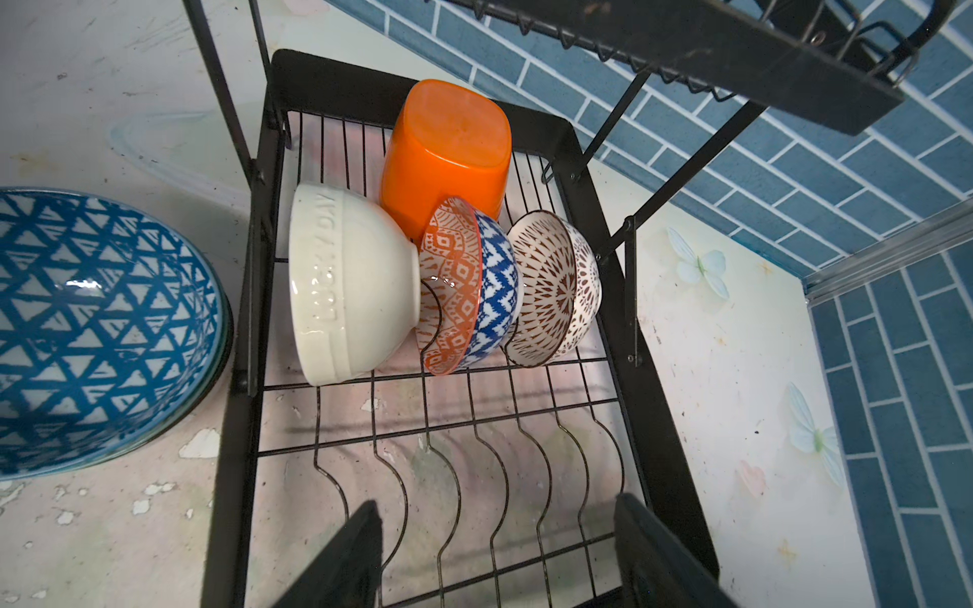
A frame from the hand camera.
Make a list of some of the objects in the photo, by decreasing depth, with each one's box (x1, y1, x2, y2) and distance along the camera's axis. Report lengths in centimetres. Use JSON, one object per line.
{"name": "brown patterned white bowl", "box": [505, 211, 602, 367], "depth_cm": 25.3}
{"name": "orange plastic cup", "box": [380, 80, 511, 243], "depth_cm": 24.5}
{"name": "orange patterned bowl", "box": [416, 198, 482, 375], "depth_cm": 22.6}
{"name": "blue patterned bowl", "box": [459, 210, 522, 367], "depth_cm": 20.5}
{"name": "cream ceramic bowl", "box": [289, 183, 421, 386], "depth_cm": 16.9}
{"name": "black metal dish rack", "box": [183, 0, 955, 607], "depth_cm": 11.5}

